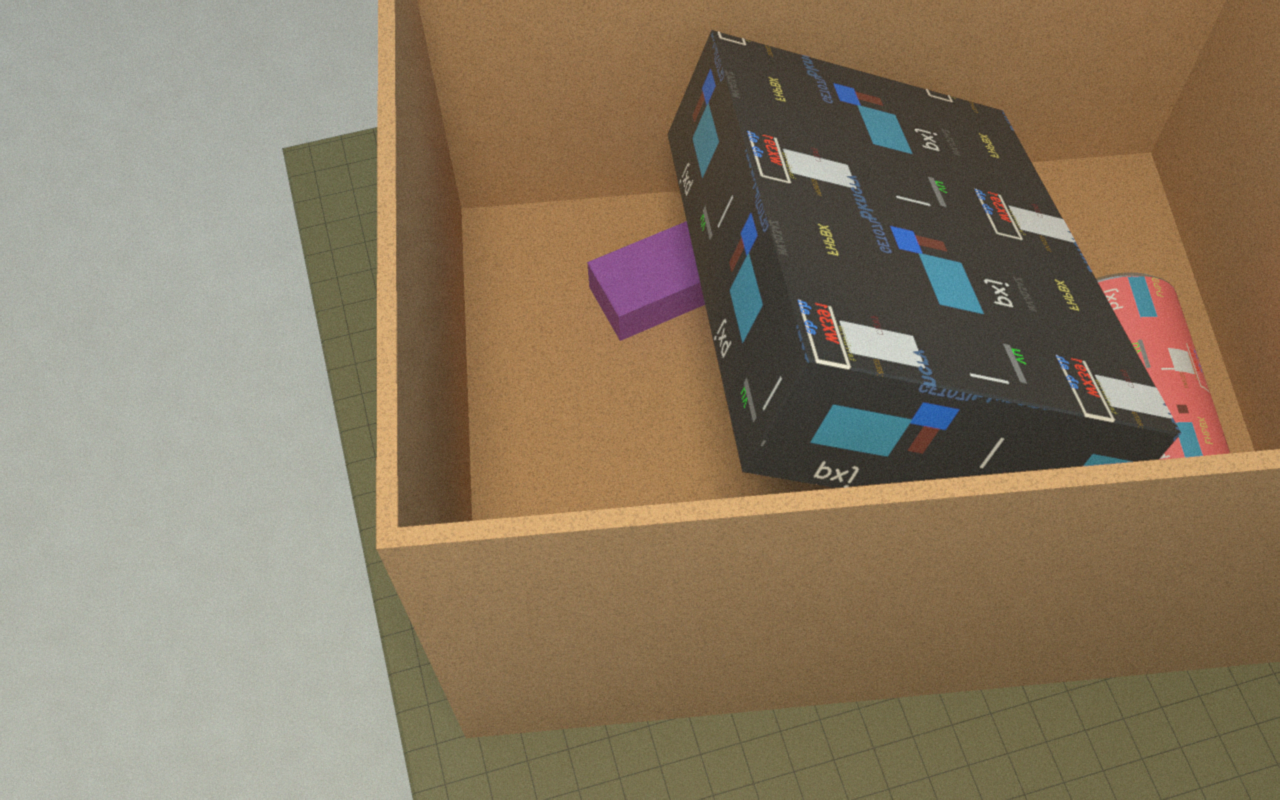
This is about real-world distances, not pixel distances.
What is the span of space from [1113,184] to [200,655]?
108.9 centimetres

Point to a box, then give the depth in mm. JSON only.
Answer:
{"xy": [893, 283], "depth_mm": 521}

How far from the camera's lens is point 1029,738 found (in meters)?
0.608

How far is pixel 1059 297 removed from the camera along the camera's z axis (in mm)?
558

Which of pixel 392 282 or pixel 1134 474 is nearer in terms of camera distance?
pixel 1134 474

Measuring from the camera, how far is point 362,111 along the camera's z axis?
5.968 ft

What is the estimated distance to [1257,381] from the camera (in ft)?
2.176

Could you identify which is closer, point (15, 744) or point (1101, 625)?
point (1101, 625)

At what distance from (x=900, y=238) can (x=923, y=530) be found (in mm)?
149

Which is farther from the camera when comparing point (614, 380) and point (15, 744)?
point (15, 744)

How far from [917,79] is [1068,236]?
0.138m

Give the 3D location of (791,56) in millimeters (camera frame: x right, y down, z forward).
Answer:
(71, -161, 636)

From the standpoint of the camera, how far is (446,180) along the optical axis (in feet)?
2.224

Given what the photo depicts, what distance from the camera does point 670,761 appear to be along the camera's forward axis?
0.605m

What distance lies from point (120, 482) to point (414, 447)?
1200mm

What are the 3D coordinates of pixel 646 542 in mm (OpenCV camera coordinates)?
(2, 45, 434)

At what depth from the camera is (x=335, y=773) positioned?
1.394m

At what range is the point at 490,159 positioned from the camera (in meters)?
0.716
